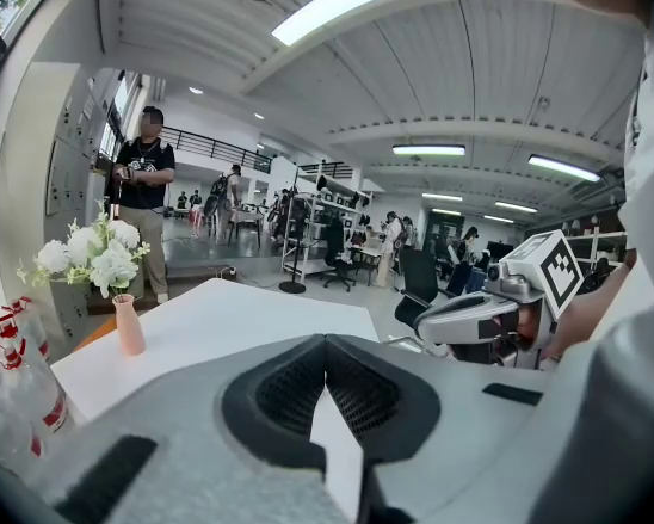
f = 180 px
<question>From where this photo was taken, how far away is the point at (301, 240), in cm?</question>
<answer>320.5</answer>
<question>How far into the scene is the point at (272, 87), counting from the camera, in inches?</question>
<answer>70.8</answer>
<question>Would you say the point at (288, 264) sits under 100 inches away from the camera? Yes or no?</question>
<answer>no</answer>
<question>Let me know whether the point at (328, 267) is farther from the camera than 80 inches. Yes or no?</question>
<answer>yes</answer>
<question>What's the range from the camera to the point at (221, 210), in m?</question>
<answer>3.001</answer>
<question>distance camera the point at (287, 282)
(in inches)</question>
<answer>110.4</answer>
